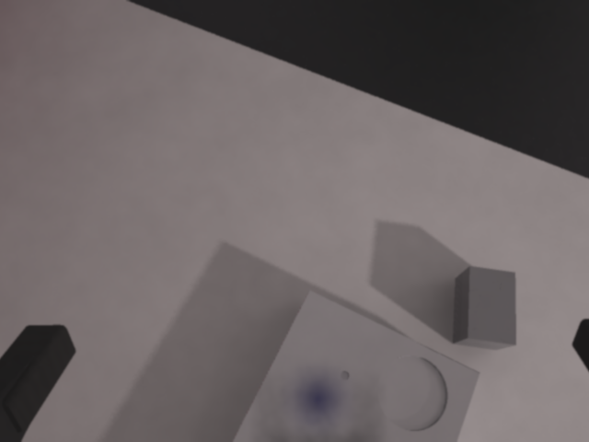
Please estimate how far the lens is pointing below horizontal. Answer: 68°
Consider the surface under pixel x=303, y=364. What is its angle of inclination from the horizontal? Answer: 0°
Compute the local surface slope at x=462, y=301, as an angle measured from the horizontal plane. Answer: 90°
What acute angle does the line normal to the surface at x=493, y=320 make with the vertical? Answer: 0°
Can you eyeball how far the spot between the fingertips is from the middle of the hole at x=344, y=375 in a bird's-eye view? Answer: 0.6 inches
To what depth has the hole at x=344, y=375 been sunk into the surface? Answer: 0.3 inches
